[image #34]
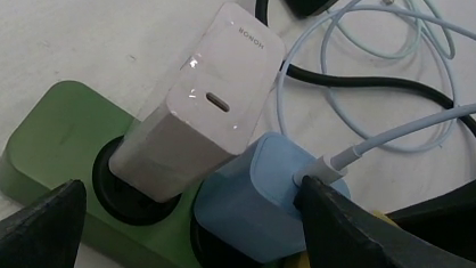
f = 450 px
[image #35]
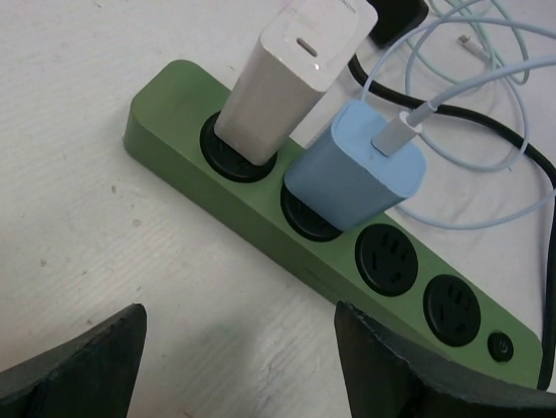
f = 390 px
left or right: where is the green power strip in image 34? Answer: left
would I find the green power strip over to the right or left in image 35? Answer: left
